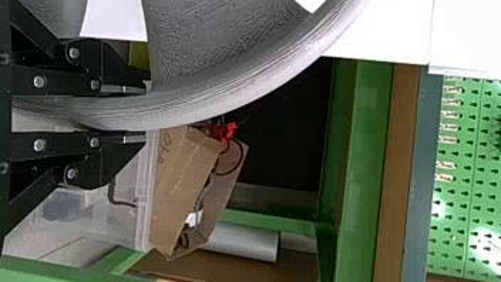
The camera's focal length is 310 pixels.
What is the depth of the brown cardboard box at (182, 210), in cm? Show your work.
Real size ≈ 29.9 cm
Edges: (168, 258), (205, 136)
Size in the image = √((205 − 168)² + (258 − 136)²) = 127 px
Distance from the camera = focal length × real size / size in the image = 310 × 29.9 / 127 = 73.0 cm
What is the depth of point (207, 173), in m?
0.725
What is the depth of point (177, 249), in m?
0.760
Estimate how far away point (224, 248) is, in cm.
115.0
